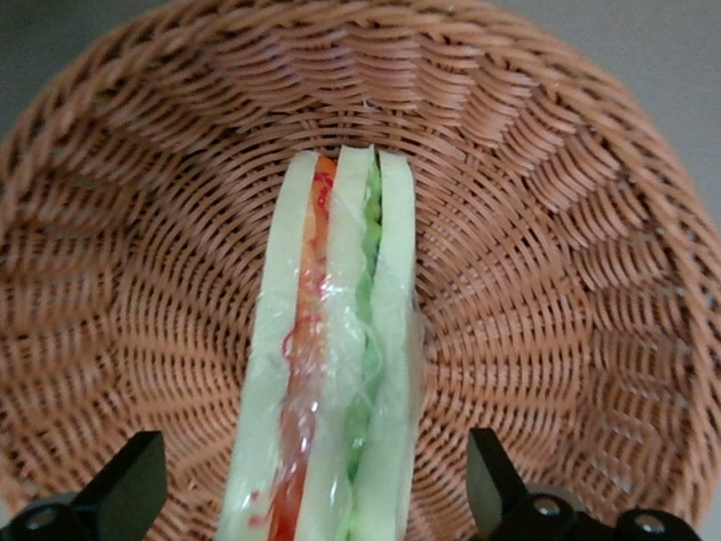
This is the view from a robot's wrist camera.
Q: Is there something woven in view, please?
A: Yes, there is.
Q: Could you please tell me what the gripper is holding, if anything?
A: It isn't holding anything.
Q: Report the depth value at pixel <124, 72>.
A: about 7.0 in
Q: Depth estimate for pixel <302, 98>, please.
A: about 8.2 in
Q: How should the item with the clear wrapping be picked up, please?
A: Please grip it gently by its sides so that it isn't squashed.
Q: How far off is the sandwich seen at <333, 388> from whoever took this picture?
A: about 5.7 in
